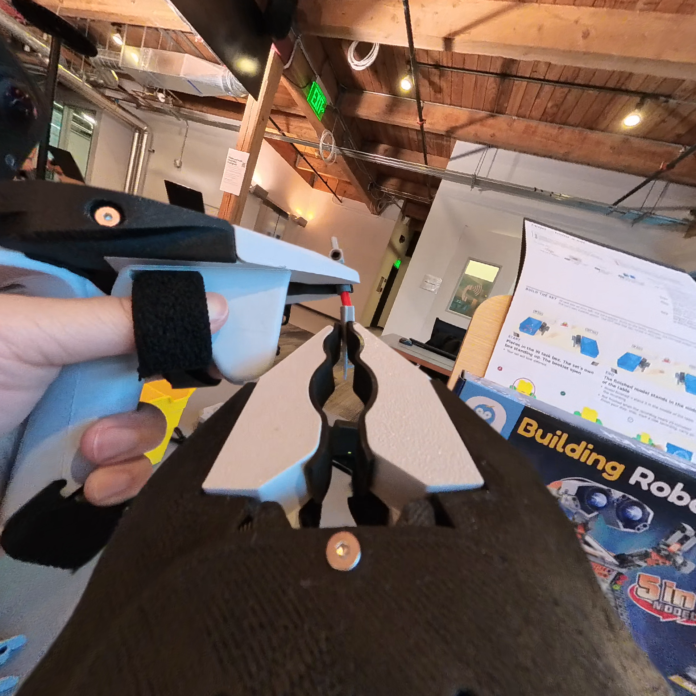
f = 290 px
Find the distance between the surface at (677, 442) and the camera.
374 millimeters.

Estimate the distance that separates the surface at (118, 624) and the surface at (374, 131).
5968 millimeters.

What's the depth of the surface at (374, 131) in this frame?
4790 millimeters.

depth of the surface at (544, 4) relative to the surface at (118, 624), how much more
2166 millimeters.

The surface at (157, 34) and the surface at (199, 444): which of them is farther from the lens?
The surface at (157, 34).

